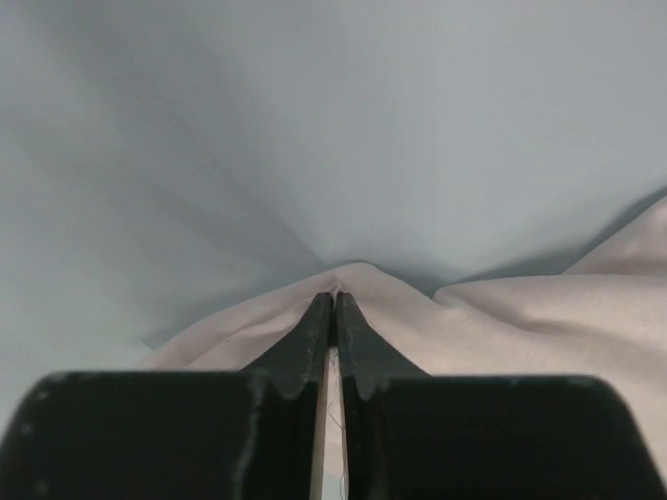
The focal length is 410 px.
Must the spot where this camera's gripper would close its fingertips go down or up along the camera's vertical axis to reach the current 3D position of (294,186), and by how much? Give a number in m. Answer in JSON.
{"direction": "up", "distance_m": 0.039}

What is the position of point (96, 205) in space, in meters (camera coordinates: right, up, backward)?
(-0.086, 0.017, -0.148)

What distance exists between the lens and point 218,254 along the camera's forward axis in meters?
0.154

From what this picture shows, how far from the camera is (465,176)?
130 millimetres

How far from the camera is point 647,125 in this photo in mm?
117

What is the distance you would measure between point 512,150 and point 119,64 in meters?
0.122

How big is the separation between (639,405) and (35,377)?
10.64 inches

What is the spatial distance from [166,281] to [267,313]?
0.044m

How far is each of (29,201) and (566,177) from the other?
18.7 cm

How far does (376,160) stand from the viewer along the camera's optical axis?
130mm

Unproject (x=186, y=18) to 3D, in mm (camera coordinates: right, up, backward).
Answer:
(-41, 65, -113)

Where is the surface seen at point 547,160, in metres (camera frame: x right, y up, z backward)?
(0.067, 0.028, -0.125)

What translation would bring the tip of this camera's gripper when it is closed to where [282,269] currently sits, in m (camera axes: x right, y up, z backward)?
(-0.017, 0.011, -0.006)

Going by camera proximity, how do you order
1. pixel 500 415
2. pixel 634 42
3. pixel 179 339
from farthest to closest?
pixel 179 339
pixel 634 42
pixel 500 415

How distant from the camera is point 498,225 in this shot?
138mm

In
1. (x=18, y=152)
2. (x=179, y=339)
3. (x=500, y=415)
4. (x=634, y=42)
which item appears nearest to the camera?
(x=500, y=415)

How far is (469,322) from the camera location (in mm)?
143

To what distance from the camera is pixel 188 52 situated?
0.118m

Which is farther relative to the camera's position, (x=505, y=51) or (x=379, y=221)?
(x=379, y=221)

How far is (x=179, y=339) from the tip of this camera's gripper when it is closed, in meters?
0.065

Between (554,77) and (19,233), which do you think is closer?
(554,77)

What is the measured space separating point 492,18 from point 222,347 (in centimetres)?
14.4

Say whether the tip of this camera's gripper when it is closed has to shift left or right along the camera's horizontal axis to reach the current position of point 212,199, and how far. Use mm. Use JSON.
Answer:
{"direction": "left", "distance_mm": 40}

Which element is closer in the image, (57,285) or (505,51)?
(505,51)

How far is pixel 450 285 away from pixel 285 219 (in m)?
0.065

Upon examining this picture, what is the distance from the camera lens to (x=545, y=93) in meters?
0.115

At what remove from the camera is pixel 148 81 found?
0.123 meters
